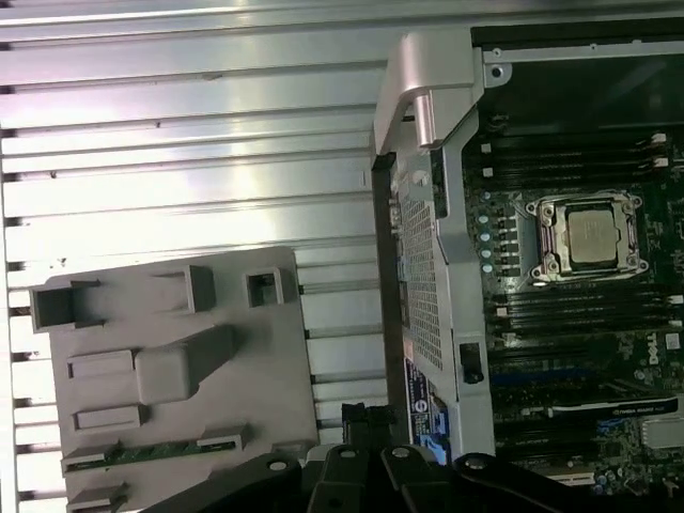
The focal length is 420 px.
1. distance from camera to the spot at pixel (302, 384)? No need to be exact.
37 cm.
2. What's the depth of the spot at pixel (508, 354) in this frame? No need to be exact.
35 cm.
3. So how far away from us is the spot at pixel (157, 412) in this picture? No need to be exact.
36 cm.
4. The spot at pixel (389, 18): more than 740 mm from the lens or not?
No.
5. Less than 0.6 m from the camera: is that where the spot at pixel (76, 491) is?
Yes.
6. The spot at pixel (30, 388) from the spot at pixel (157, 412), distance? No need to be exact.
12 cm.
